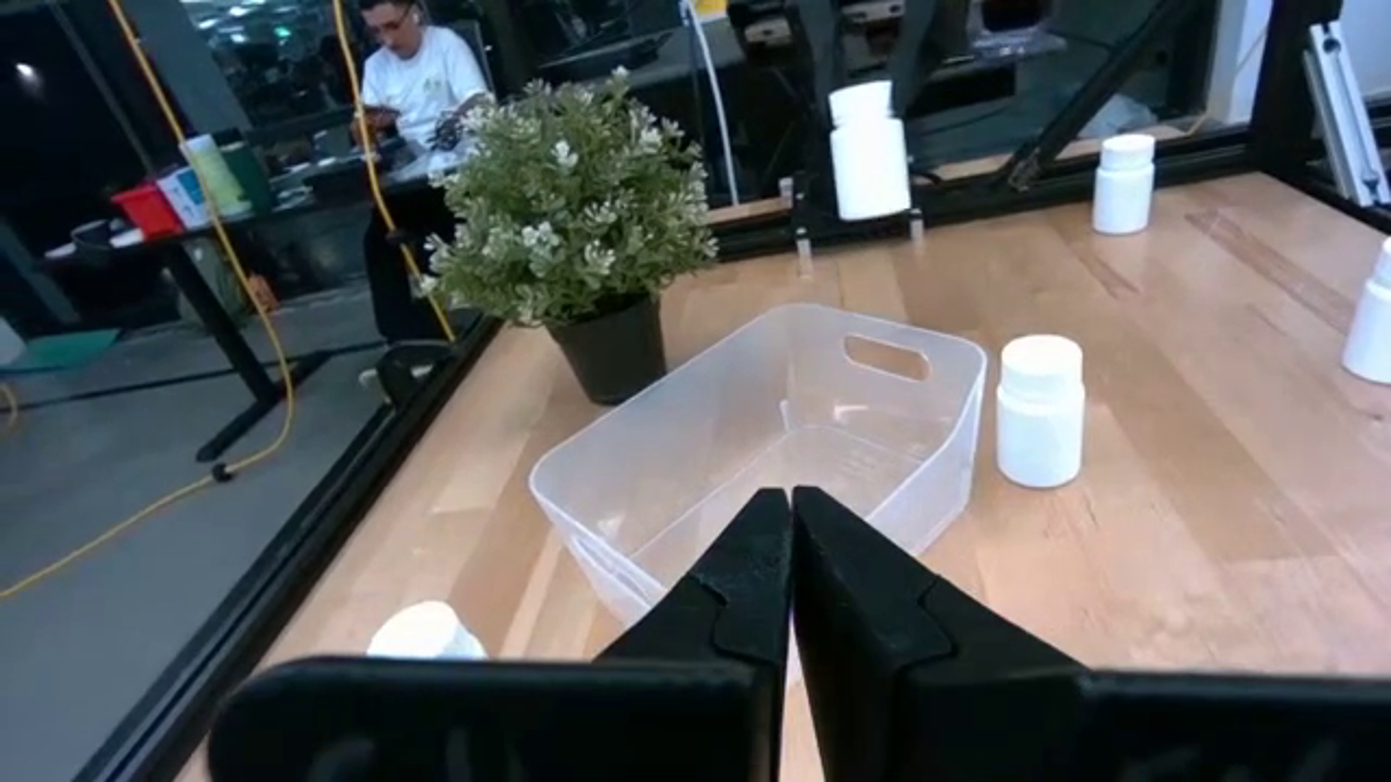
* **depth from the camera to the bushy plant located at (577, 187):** 0.41 metres
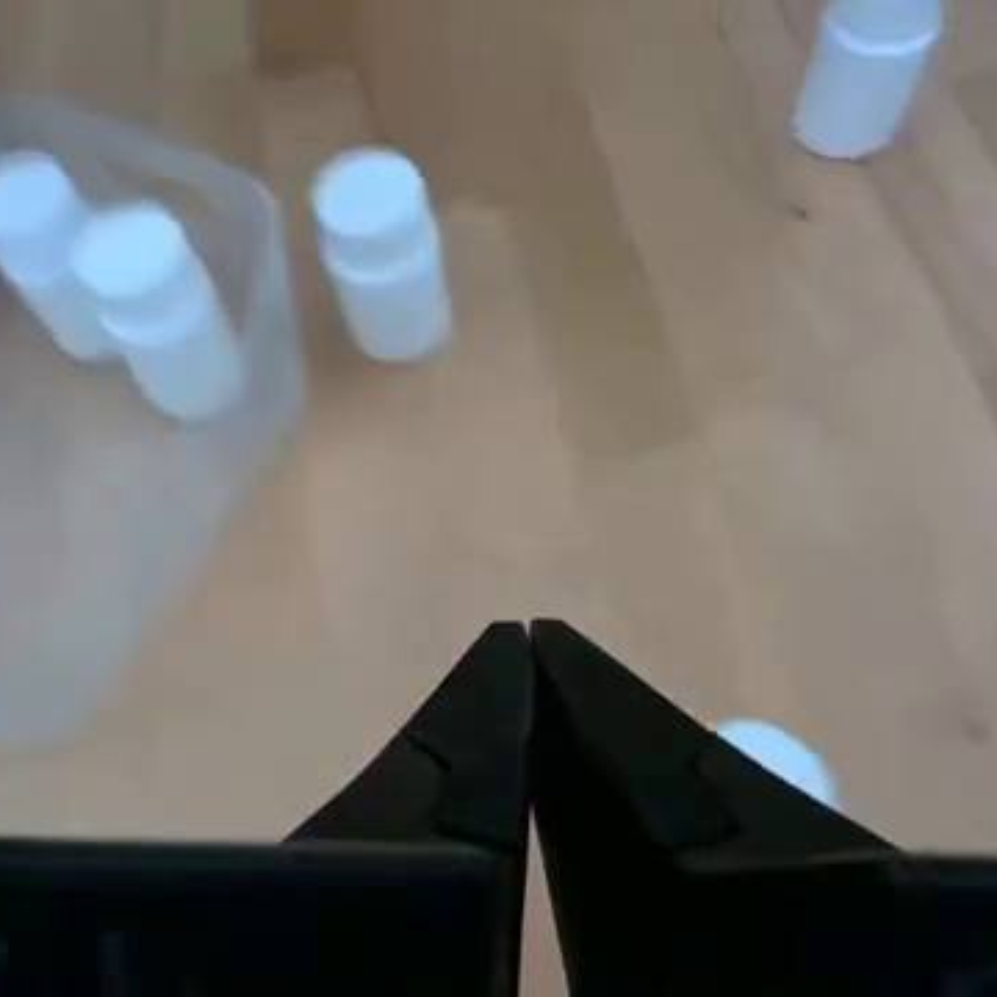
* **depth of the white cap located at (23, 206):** 0.30 metres
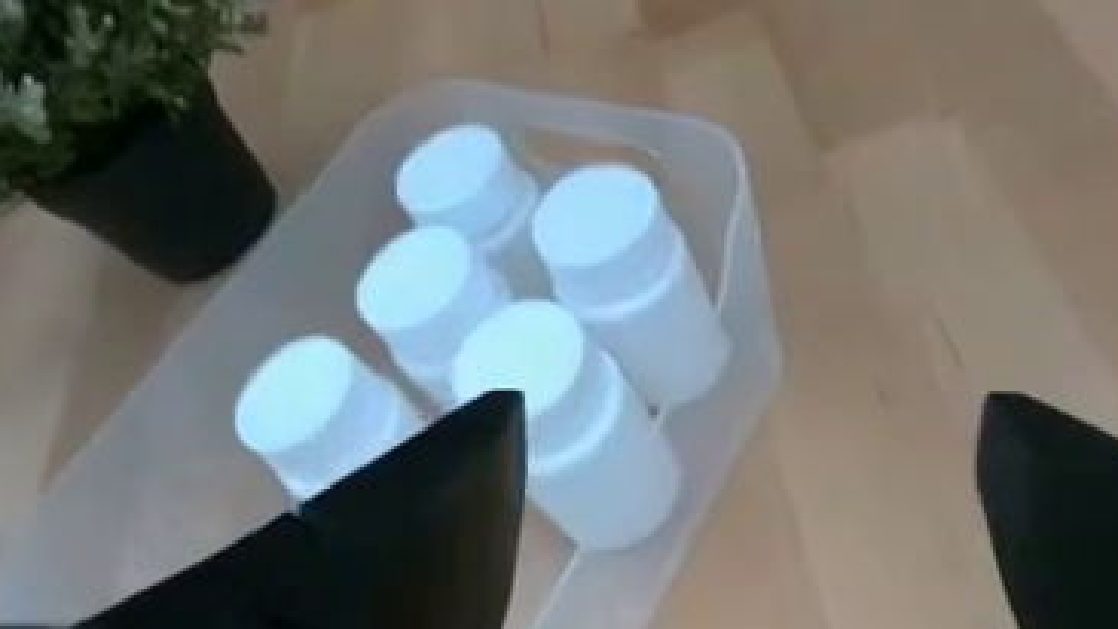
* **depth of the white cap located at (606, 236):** 0.26 metres
